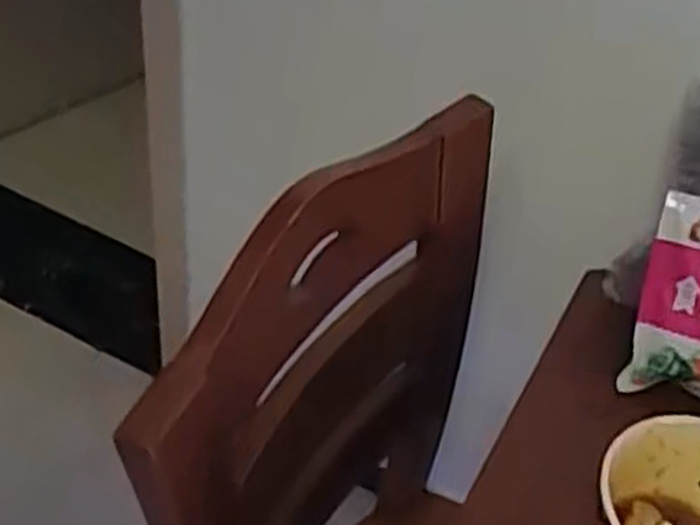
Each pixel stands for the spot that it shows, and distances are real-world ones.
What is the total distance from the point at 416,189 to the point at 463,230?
3.20 inches

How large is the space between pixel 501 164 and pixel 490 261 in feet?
0.509

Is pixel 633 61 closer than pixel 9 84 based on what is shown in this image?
Yes

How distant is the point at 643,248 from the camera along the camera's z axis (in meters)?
0.854

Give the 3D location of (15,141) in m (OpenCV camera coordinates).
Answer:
(-0.600, -0.216, 1.683)

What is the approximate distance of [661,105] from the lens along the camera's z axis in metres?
0.812

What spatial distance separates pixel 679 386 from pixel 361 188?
334mm

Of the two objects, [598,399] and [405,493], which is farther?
[405,493]

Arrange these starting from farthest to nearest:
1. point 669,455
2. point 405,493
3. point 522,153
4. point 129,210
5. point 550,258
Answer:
point 129,210 → point 405,493 → point 522,153 → point 550,258 → point 669,455

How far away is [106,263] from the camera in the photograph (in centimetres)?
166.3

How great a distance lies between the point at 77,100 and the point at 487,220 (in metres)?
1.043

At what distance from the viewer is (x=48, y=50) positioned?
158.9cm

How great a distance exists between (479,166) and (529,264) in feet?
0.342

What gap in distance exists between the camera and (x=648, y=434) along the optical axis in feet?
2.141

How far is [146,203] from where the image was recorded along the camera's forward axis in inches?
61.77

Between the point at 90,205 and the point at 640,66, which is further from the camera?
the point at 90,205

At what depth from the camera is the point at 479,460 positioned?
3.113 feet

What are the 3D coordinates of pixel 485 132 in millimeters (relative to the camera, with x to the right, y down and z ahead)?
(105, -99, 724)

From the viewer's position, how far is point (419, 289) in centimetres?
82.1

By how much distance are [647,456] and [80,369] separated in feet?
3.429

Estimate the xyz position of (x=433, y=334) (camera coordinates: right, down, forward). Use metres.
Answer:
(0.078, 0.067, 0.863)

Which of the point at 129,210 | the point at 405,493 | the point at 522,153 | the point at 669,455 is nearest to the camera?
the point at 669,455

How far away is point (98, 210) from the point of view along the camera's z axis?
165.8 centimetres
